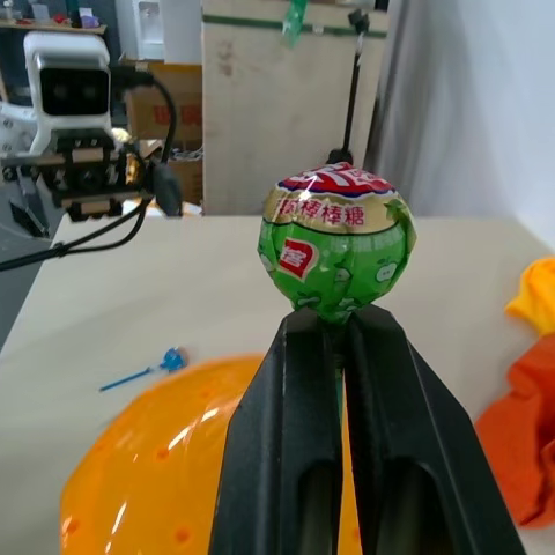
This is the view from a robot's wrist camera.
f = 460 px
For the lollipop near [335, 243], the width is 28 millimeters.
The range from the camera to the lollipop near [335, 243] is 77 millimeters.
